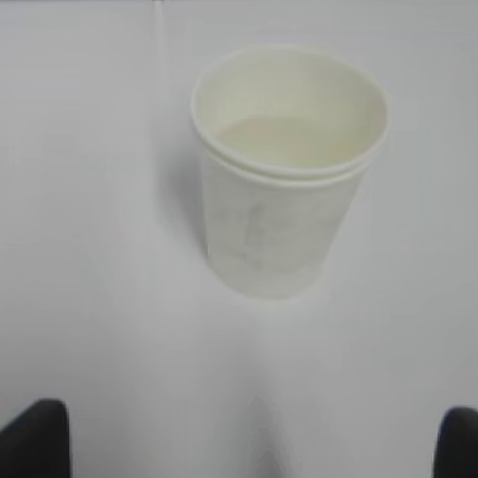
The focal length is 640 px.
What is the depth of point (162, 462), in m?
0.23
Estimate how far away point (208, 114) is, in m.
0.24
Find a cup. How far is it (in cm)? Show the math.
Location: (289, 119)
Edge pixels: (214, 269), (319, 51)
Size in the image = √((319 − 214)² + (269 − 51)²) = 242 px
Actual size ≈ 9.6 cm
Depth = focal length × actual size ÷ size in the image = 640 × 9.6 ÷ 242 = 25.4 cm
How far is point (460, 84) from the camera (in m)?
0.39
